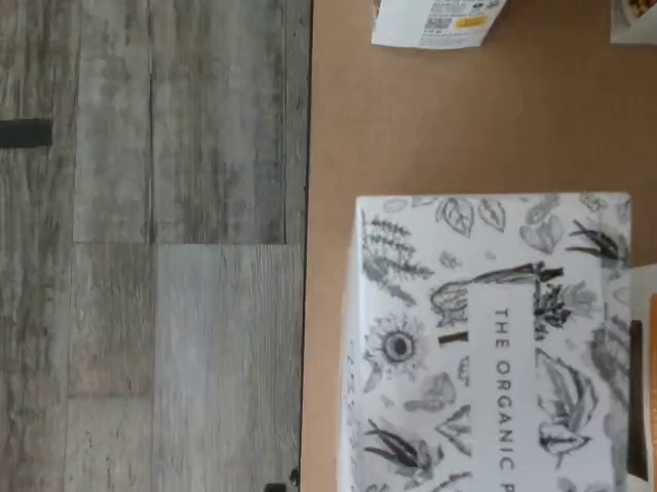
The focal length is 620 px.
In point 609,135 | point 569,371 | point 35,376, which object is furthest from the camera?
point 35,376

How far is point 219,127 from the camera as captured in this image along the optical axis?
0.40m

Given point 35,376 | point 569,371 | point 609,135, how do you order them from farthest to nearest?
point 35,376 → point 609,135 → point 569,371

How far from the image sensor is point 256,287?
39.6 cm

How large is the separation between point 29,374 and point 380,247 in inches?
12.89

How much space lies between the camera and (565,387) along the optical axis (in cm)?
13.6

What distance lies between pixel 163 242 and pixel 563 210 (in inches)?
11.90

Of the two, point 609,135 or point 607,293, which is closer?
point 607,293

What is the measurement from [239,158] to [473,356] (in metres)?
0.29

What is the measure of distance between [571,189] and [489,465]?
0.744 feet

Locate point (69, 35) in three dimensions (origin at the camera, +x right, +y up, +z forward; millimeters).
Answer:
(-174, 144, 405)

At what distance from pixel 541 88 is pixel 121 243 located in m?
0.27

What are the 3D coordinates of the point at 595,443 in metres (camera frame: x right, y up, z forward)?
(0.056, -0.040, 0.134)

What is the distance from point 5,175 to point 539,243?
0.37 m

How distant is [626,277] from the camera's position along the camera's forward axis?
14.1 cm

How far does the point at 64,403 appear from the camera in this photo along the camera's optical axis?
388mm

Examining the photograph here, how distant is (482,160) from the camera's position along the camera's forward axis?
32.7 cm

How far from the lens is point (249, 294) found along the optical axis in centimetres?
39.6

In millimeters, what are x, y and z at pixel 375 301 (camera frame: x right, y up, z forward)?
(9, -10, 143)

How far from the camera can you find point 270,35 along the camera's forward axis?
0.41m

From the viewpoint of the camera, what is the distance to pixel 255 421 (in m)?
0.39

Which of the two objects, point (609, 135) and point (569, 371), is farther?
point (609, 135)

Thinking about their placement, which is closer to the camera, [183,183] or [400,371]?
[400,371]
